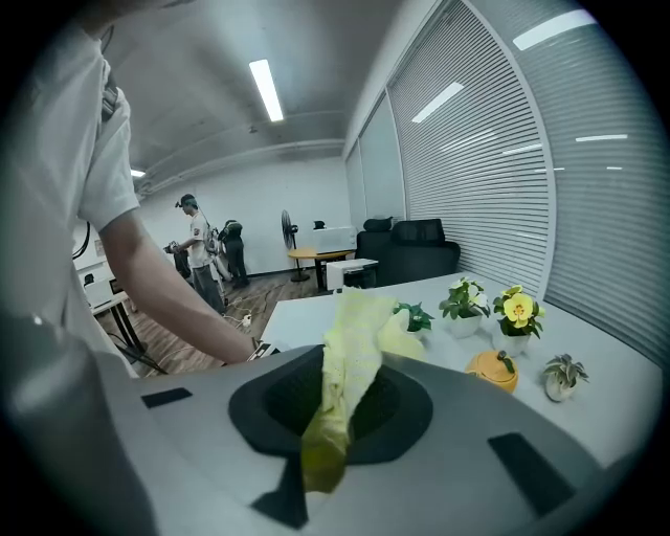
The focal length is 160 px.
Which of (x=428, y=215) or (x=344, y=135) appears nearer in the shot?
(x=428, y=215)

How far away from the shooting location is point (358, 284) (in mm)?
1242

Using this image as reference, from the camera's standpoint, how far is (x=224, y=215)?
3.106m

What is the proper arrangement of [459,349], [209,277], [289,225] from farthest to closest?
1. [289,225]
2. [209,277]
3. [459,349]

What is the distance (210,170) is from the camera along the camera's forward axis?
2785 mm

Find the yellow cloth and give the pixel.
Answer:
[351,357]

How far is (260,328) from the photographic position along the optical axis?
159.0 cm

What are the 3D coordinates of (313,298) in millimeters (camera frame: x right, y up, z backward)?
(-83, -136, -647)

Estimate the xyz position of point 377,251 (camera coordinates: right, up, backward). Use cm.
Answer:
(33.1, 11.0, -115.8)

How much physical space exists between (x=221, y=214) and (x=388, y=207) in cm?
355.0

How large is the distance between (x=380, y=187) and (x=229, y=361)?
78.62 inches

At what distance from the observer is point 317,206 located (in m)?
3.319

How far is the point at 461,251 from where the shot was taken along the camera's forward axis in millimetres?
771

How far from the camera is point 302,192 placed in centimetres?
320.8

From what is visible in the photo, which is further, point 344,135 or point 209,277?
point 344,135

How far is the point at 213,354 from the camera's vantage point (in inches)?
6.83

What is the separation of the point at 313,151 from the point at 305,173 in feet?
1.788

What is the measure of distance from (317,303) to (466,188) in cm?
95.9
